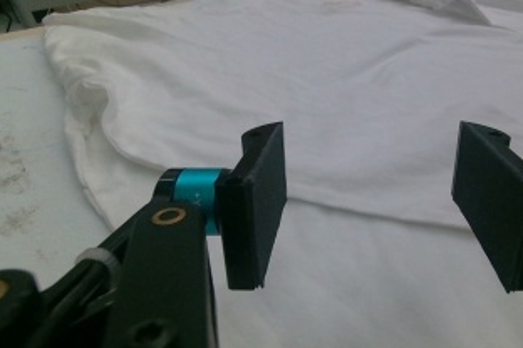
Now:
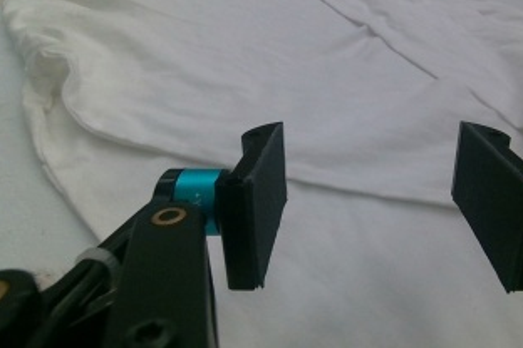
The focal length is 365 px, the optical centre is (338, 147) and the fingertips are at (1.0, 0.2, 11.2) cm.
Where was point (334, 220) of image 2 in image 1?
[356, 242]
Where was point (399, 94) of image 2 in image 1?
[416, 118]
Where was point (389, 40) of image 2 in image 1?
[406, 66]
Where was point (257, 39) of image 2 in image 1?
[278, 65]
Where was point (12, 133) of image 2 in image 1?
[55, 158]
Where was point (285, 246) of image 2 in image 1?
[311, 269]
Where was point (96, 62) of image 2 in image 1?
[129, 91]
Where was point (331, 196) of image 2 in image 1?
[353, 219]
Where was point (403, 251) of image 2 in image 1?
[422, 273]
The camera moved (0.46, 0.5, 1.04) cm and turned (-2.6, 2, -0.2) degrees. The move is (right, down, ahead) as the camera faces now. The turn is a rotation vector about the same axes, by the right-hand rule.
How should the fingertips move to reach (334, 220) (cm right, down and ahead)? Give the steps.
Same point in image 1: (356, 242)
Lens distortion: small
Corrected for the turn = (356, 242) rotated by (2.6, -2, 0.2) degrees = (343, 224)
Shift in x = 343 - 334 = 9 px, too small to triangulate
Estimated depth ≈ 18.3 cm
Right of the camera = (x - centre x) * depth / focal length = (334 - 338) * 18.3 / 365 = -0.2 cm
Down from the camera = (y - centre y) * depth / focal length = (220 - 147) * 18.3 / 365 = 3.7 cm
Offset = (right, down, depth) - fingertips = (-0.2, 3.7, 18.3) - (1.0, 0.2, 11.2) = (-1.2, 3.5, 7.1) cm
Between the fingers? no
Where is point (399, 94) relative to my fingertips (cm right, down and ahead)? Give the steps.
Same point in image 1: (416, 118)
Lens distortion: small
Corrected for the turn = (416, 118) rotated by (2.6, -2, 0.2) degrees = (403, 102)
Shift in y = 102 - 94 = 8 px, too small to triangulate
Estimated depth ≈ 27.8 cm
Right of the camera = (x - centre x) * depth / focal length = (399 - 338) * 27.8 / 365 = 4.6 cm
Down from the camera = (y - centre y) * depth / focal length = (94 - 147) * 27.8 / 365 = -4.0 cm
Offset = (right, down, depth) - fingertips = (4.6, -4.0, 27.8) - (1.0, 0.2, 11.2) = (3.6, -4.2, 16.6) cm
Between the fingers? no
